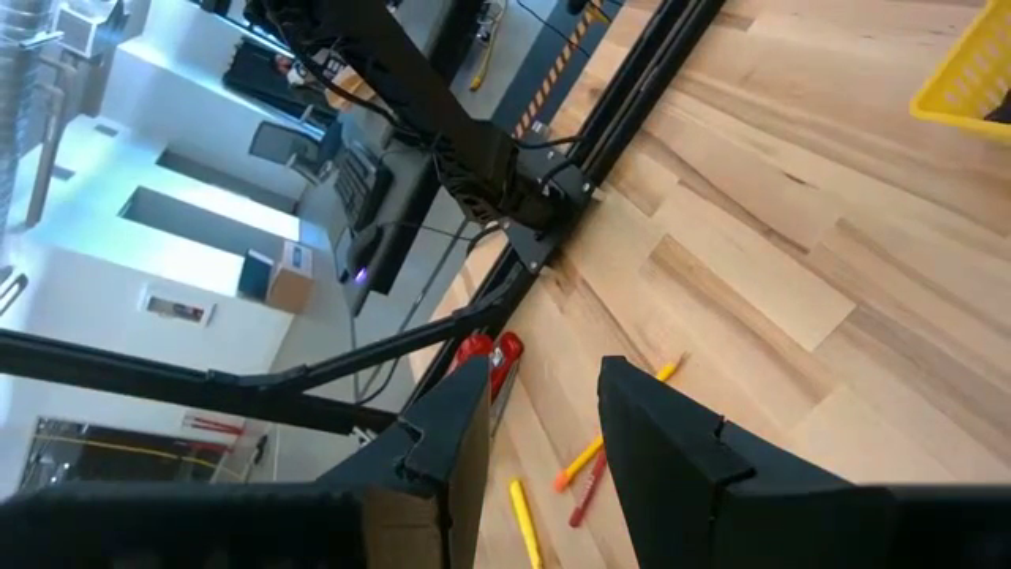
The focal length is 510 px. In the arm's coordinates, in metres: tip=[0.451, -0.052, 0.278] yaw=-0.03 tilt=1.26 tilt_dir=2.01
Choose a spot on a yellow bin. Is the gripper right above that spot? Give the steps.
Yellow bin: at (964, 92)
Going straight down, the gripper lands: right of the image
Offset right in the image ≈ 0.094 m, ignoring height (the point only appears left of the landing spot because of the viewpoint)
Offset up in the image ≈ 0.204 m
Image right, in the arm's axes = (cos(yaw), sin(yaw)) = (cos(-0.03), sin(-0.03)) = (1.000, -0.030)
Image up, in the arm's axes = (-sin(yaw), cos(yaw)) = (0.030, 1.000)
Move = offset right × image right + offset up × image up = 0.094 × (1.000, -0.030) + 0.204 × (0.030, 1.000) = (0.100, 0.201) m
New position = tip + move = (0.451, -0.052) + (0.100, 0.201) = (0.551, 0.149) m
Distance to move = √(0.100² + 0.201²) = 0.225 m
Lined up (within 0.02 m)? 0.225 ≥ 0.02, so no
